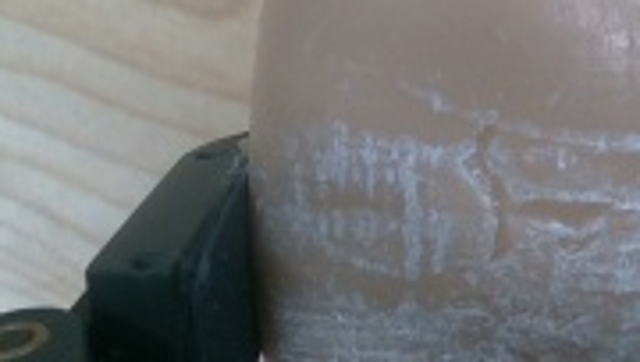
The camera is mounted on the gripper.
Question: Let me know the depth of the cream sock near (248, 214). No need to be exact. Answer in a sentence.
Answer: The camera can't see the cream sock from here.

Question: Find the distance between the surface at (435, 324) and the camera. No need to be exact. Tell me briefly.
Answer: About 7 cm.

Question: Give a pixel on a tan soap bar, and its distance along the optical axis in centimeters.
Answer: (510, 200), 7 cm

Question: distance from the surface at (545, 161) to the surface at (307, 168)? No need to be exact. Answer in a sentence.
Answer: It comes to 2 cm.

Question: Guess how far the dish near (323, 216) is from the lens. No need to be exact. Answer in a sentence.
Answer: I can't spot any dish.

